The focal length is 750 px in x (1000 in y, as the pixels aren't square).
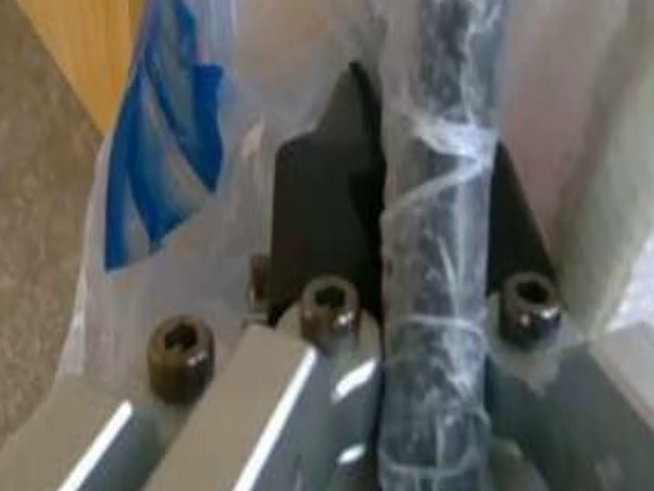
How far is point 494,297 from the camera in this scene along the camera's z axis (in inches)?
4.26

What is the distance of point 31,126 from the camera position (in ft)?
1.378

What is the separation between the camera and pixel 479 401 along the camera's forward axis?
10.3 cm

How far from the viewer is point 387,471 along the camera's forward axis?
0.102m

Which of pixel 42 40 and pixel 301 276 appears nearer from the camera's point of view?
pixel 301 276

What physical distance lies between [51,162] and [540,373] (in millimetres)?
367

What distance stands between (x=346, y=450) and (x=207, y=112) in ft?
0.248

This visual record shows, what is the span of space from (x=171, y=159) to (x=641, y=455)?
109 millimetres

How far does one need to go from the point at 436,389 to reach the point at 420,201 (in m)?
0.018

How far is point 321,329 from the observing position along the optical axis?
100mm

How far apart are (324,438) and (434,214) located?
0.084ft

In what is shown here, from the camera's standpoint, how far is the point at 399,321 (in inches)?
4.03

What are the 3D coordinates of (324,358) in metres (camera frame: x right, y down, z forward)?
(0.000, 0.010, 0.097)

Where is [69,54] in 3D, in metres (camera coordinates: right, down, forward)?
(-0.139, -0.077, 0.396)

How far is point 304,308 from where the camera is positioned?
3.99 inches

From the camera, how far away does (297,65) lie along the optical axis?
14.7 cm

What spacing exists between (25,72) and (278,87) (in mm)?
327

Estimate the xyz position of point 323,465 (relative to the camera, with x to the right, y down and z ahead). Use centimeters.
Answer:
(0.0, 2.0, 9.8)

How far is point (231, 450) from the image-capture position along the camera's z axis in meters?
0.082
